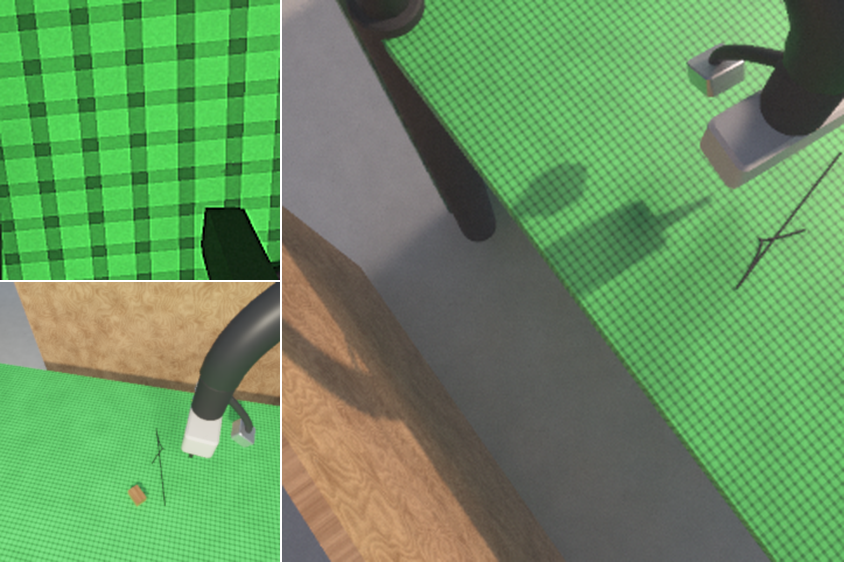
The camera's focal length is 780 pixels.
How far back from the lens is point (152, 239)? -> 17.9 cm, roughly.
Camera-to-point (83, 190) range? -> The depth is 16.9 cm.
Depth comparison between point (254, 188) and point (30, 43): which is farther? -> Point (254, 188) is further away.
How distant is point (30, 43) from point (152, 239)? -> roughly 5.7 cm
